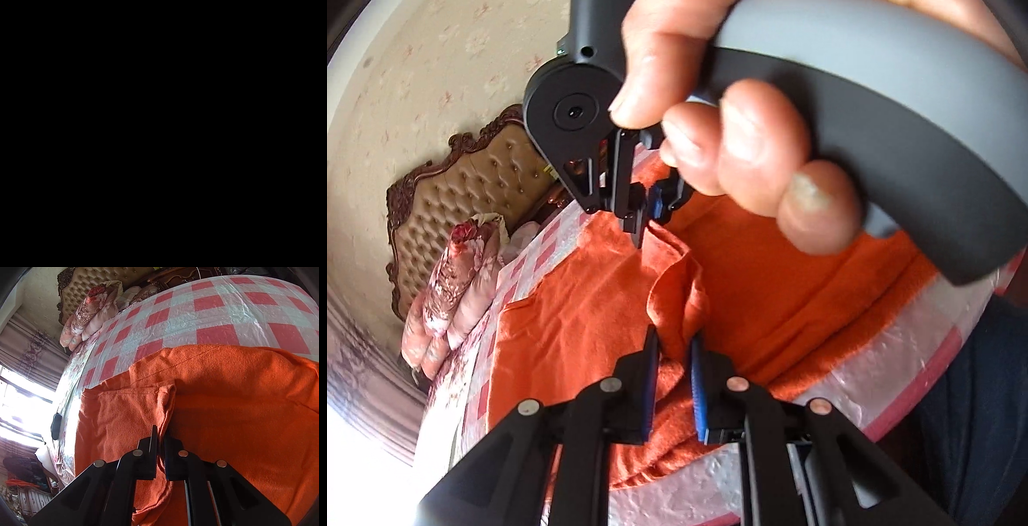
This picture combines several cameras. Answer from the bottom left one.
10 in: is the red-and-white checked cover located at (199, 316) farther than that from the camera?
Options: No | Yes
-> No
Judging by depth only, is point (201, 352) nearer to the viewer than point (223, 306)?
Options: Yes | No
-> Yes
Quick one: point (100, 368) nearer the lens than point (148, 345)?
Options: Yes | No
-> No
